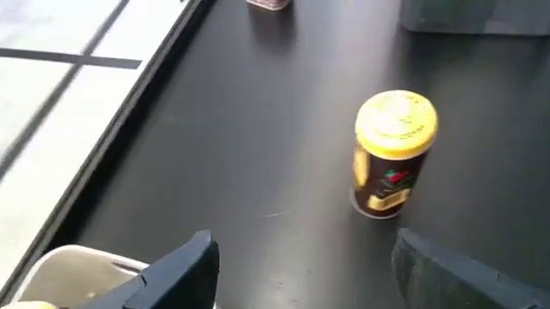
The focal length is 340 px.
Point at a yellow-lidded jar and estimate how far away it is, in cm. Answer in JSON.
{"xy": [396, 119], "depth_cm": 21.1}
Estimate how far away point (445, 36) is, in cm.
40.8
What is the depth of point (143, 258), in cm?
32.3
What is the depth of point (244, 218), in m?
0.33
